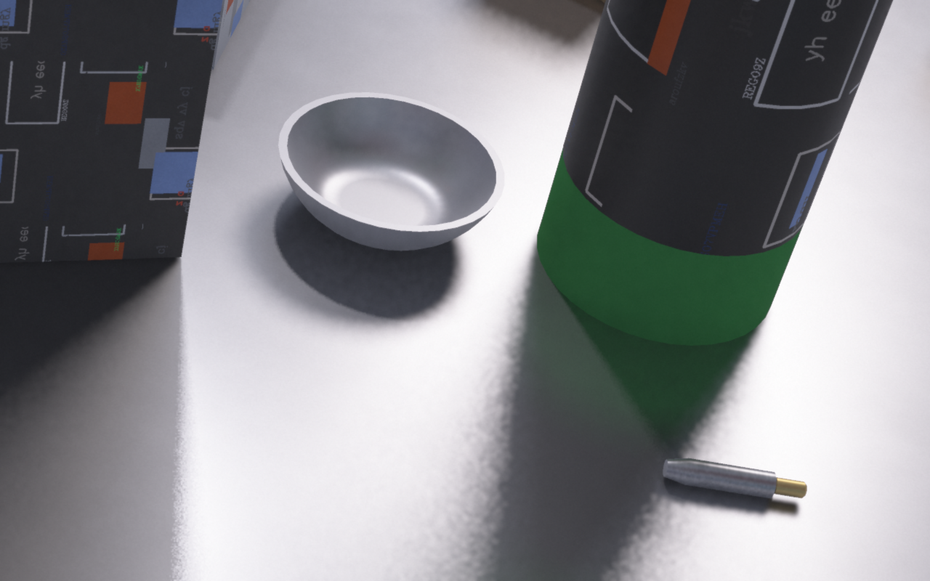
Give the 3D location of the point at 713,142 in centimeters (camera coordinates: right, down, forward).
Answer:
(7.9, -4.7, 65.4)

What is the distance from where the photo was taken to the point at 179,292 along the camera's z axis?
2.208 ft

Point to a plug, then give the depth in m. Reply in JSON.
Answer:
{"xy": [732, 478], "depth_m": 0.649}

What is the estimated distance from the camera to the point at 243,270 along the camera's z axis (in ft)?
2.258

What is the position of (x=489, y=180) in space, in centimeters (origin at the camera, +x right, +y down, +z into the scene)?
(0.9, -3.9, 72.3)

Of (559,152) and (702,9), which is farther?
(559,152)

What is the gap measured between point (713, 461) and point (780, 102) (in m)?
0.117

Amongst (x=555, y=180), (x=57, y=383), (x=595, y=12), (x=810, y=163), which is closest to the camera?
(x=57, y=383)

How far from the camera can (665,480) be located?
652 millimetres

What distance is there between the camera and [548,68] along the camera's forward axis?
2.713 ft

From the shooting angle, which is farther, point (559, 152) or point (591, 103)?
point (559, 152)

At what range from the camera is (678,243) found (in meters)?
0.679

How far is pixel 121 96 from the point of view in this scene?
25.02 inches

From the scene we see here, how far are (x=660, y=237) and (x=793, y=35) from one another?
87 mm

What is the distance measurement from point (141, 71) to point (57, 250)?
0.241 ft

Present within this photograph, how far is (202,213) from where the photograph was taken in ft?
2.321

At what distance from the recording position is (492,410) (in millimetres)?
661

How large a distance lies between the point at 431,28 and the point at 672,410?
0.742 ft
